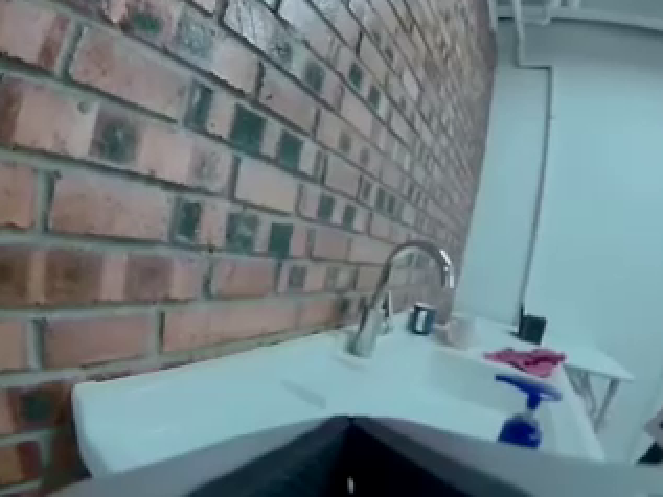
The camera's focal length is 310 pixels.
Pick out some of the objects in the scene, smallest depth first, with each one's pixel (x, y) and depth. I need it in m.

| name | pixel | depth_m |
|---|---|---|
| blue pump bottle | [521, 429] | 0.184 |
| white sink | [155, 416] | 0.277 |
| chrome faucet | [377, 314] | 0.619 |
| pink cloth | [538, 362] | 0.770 |
| black cup | [421, 316] | 0.923 |

